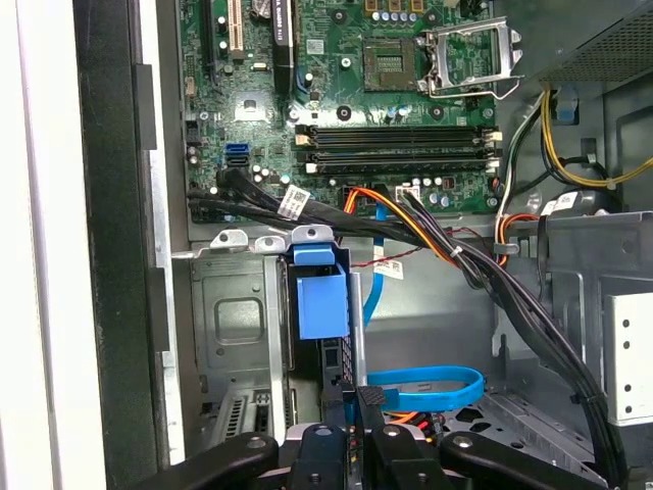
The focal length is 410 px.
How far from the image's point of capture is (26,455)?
0.31 meters

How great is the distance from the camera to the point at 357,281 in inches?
7.28

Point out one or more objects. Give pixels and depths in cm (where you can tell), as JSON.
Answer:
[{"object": "stamped grey drive cage", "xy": [236, 317], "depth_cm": 31.9}, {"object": "flat blue cable", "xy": [454, 395]}]

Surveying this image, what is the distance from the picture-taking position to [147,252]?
0.491ft

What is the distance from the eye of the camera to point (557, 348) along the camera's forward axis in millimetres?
221

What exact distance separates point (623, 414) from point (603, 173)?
237 millimetres

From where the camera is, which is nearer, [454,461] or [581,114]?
[454,461]

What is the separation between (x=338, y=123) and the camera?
12.36 inches

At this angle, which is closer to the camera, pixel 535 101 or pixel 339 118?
pixel 339 118

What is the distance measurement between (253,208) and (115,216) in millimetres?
111

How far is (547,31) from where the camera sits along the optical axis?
0.900 feet

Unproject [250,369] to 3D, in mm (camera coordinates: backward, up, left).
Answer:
(-321, -95, 58)

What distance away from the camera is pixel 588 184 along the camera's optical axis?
0.974 feet

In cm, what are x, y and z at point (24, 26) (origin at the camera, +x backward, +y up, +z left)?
(-30.3, 16.9, 22.6)

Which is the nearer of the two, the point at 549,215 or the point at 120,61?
the point at 120,61

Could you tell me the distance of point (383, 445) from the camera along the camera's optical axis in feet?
0.36

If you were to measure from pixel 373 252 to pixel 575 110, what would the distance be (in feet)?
0.77

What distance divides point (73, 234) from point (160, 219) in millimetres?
29
